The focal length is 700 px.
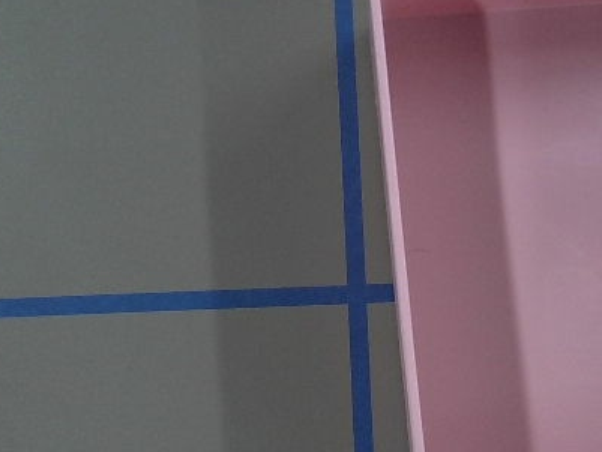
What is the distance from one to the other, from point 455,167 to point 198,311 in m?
0.156

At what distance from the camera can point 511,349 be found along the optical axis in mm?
355

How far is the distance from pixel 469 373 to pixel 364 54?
18.1cm

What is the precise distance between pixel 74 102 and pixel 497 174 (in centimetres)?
23.2

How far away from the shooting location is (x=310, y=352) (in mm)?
360

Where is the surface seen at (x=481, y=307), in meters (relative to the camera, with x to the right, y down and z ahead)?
(0.094, 0.042, 0.360)

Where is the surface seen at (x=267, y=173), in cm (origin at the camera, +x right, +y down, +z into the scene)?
(-1.8, -2.8, 37.9)

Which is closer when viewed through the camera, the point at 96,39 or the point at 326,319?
the point at 326,319

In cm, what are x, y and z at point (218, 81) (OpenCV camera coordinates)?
(-4.5, -7.8, 39.0)

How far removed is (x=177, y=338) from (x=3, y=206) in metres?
0.117

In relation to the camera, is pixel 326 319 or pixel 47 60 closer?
pixel 326 319

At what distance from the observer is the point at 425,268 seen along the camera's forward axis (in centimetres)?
36.5

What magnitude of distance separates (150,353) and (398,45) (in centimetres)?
21.2

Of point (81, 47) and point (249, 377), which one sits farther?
point (81, 47)

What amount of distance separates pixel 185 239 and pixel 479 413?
0.178 m

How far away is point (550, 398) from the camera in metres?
0.349

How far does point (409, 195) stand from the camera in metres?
0.372

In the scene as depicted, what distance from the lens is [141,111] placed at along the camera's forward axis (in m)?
0.388

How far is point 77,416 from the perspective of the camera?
35.8 cm

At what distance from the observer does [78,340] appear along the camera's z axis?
14.38 inches

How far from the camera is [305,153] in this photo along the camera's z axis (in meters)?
0.381
